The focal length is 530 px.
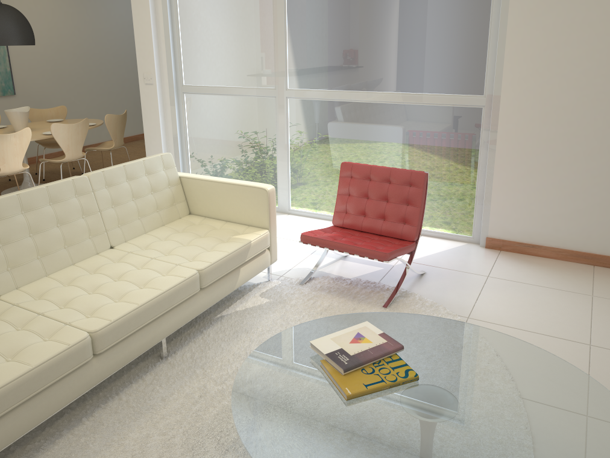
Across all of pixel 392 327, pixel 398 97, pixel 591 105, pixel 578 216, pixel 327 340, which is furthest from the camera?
pixel 398 97

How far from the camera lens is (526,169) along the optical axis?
4.24 meters

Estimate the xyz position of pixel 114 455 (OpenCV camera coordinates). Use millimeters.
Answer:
(-828, 982, 2383)

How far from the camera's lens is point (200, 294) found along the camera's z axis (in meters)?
3.21

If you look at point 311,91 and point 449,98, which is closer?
point 449,98

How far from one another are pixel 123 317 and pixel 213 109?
339cm

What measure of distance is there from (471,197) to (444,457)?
10.2 feet

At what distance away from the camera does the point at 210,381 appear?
9.40ft

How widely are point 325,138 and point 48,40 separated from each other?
524 centimetres

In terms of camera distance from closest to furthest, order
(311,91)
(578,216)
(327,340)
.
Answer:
(327,340) → (578,216) → (311,91)

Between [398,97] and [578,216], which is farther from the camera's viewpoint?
[398,97]

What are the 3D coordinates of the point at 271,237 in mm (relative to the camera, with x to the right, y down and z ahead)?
(-240, 59, 3844)

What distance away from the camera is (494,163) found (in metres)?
4.34

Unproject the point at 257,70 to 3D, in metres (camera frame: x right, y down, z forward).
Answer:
(-0.47, -1.56, 5.20)

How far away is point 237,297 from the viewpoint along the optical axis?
3771mm

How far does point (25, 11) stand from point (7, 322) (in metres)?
6.50

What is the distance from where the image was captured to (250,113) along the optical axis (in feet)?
17.7

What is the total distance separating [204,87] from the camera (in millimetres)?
5548

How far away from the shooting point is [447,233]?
15.7 ft

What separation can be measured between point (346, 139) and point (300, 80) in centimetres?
72

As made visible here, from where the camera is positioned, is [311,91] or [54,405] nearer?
[54,405]

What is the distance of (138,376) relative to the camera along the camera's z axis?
2914 millimetres

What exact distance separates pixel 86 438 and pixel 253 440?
1017 millimetres
